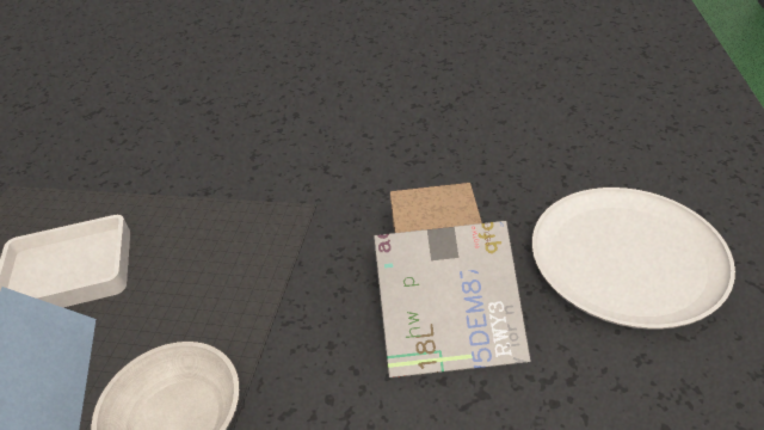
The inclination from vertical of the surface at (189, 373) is 45 deg.
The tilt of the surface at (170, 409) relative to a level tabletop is 0 deg.
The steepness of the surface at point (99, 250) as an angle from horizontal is 0 deg.
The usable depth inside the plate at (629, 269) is 8 mm.
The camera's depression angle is 43 deg.
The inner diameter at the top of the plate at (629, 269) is 127 mm.
